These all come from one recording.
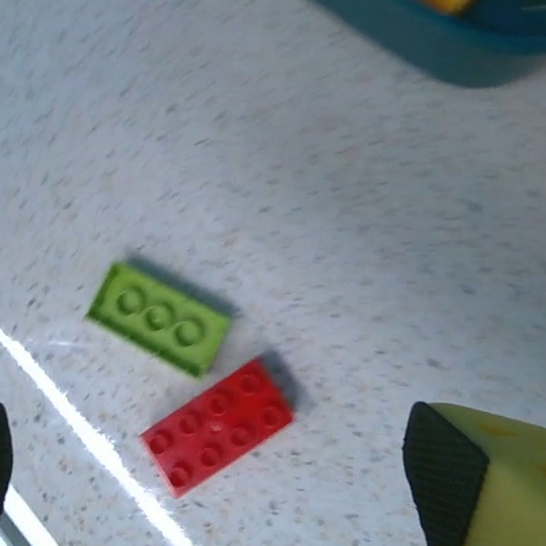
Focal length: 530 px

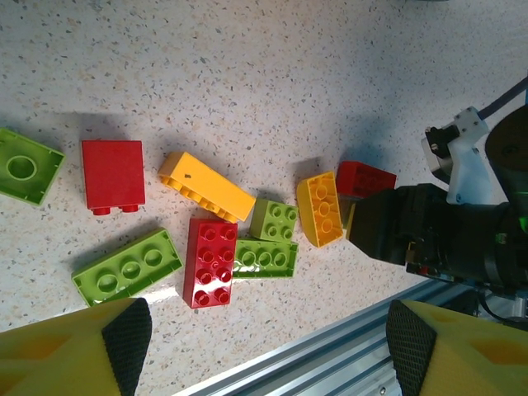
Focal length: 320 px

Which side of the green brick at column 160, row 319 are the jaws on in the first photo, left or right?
Right
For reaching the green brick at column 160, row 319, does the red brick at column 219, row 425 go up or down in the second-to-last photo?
Up
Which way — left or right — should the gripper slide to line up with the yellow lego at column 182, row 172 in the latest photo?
Left
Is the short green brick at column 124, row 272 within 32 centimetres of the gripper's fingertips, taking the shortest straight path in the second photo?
Yes
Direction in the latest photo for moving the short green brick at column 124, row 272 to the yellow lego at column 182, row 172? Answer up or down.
Up
